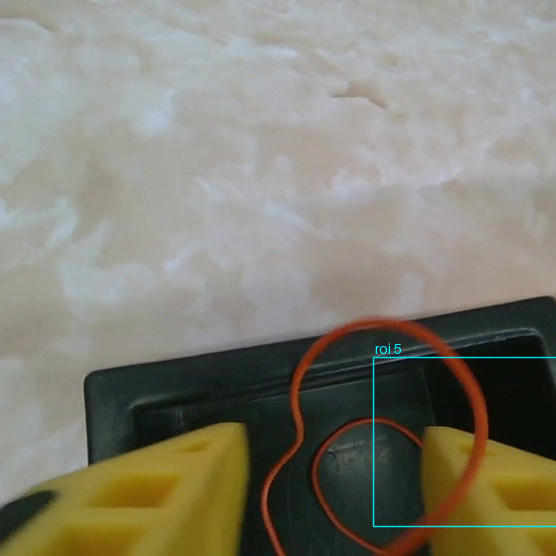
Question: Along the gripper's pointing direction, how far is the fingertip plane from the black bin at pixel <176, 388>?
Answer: 9 millimeters

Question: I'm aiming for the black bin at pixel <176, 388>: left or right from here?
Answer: left

